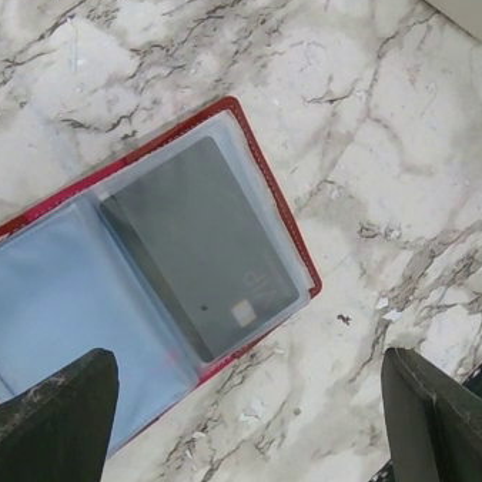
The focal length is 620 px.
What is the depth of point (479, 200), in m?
0.36
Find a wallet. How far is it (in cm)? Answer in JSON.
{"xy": [153, 268], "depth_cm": 25.2}
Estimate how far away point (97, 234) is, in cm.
23.9
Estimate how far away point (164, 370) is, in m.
0.26
